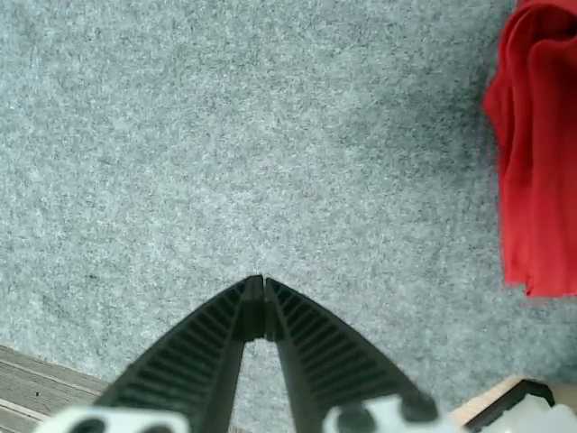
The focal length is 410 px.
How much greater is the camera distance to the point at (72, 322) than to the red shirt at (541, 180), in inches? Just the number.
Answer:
4.2
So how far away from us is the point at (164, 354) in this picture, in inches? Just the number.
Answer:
3.5
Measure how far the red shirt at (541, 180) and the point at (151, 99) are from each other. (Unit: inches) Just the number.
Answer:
8.6
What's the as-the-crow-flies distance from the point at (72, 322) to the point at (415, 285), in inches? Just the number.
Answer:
9.5
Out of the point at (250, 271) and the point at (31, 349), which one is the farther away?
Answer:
point at (31, 349)
